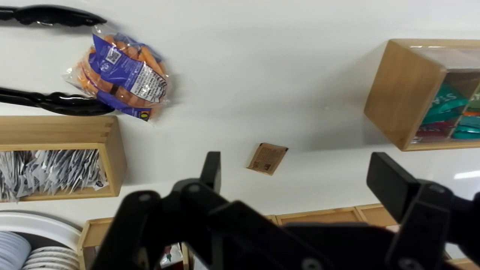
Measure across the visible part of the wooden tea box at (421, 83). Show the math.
Real size ~ 14.0 cm
Edge pixels: (421, 39), (421, 150)
Size in the image = 150 - 39 = 111 px
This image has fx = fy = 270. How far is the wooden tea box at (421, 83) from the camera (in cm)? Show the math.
Distance from the camera = focal length * real size / size in the image = 270 * 14.0 / 111 = 34.1 cm
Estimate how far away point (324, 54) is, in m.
0.352
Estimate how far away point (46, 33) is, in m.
0.293
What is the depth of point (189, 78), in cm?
34.5
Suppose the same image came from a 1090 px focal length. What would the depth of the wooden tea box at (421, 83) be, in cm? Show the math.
Distance from the camera = focal length * real size / size in the image = 1090 * 14.0 / 111 = 137.5 cm
